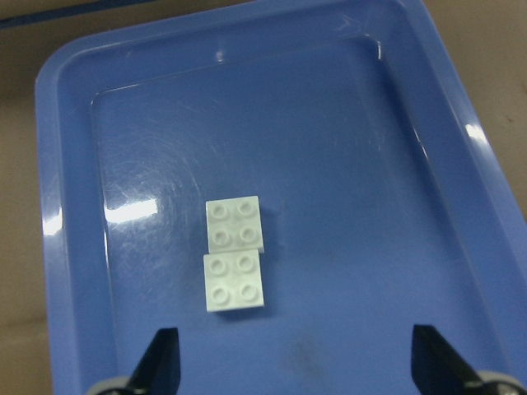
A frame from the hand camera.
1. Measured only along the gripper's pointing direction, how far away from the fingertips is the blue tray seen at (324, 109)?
4.9 in.
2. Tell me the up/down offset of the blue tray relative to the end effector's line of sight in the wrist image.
Up 4.2 in.
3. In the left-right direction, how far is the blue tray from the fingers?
Right 1.2 in.
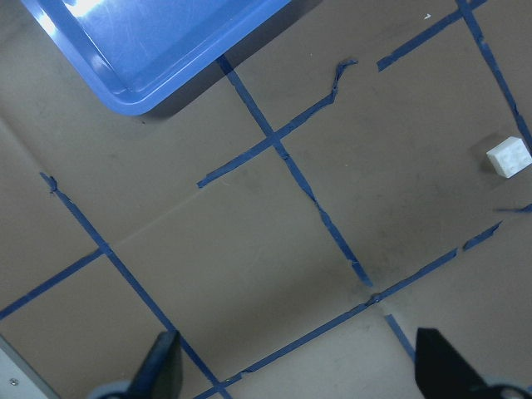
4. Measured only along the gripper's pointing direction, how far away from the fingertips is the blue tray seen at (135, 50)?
10.6 in.
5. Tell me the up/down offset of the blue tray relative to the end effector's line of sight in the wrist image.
Up 7.4 in.
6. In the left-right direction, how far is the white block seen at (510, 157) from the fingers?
Right 9.8 in.
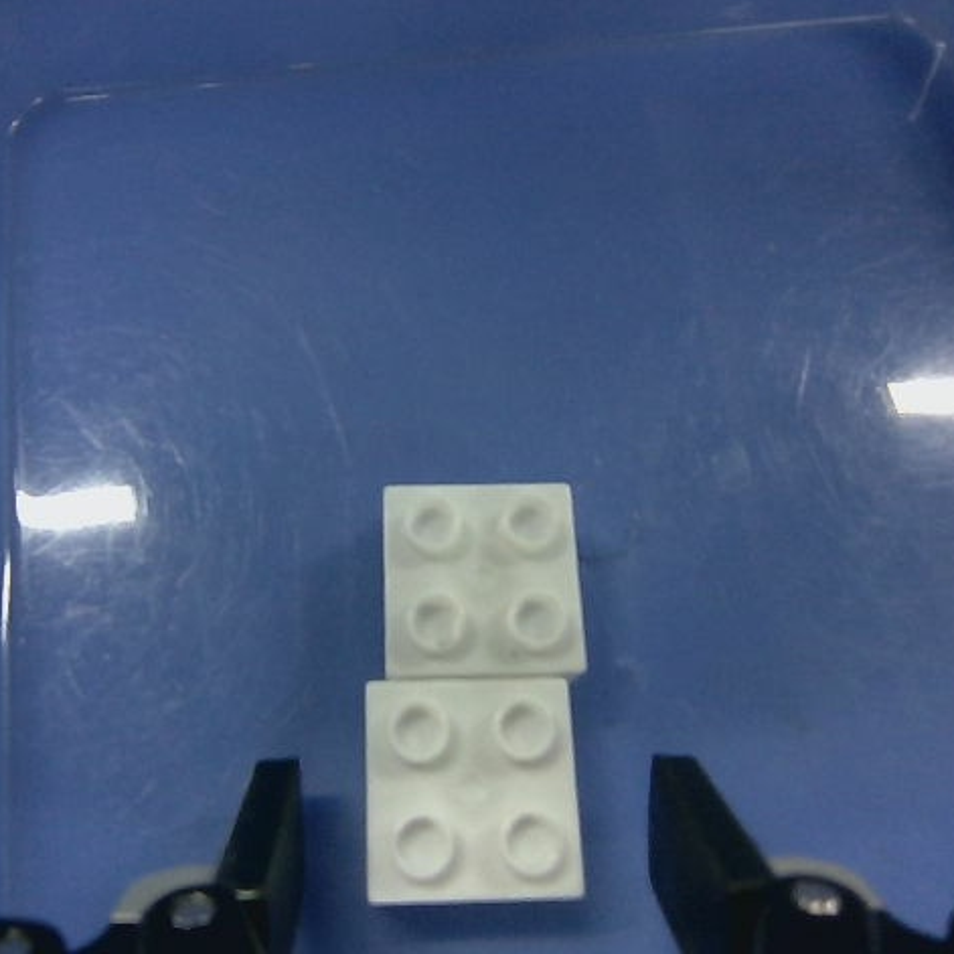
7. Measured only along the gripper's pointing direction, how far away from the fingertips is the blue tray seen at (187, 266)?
1.9 in.
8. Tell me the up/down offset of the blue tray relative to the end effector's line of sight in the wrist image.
Up 3.8 in.
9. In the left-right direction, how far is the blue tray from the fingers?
Left 2.3 in.
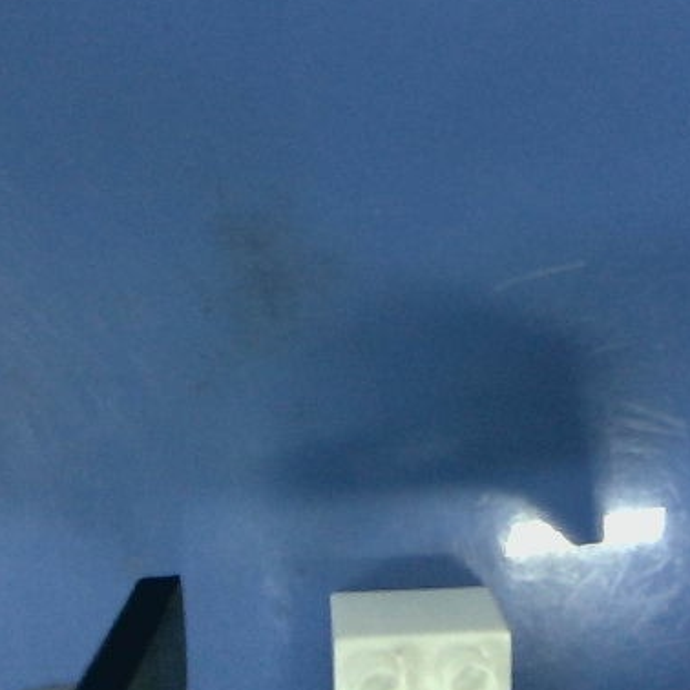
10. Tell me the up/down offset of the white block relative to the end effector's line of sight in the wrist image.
Down 0.3 in.
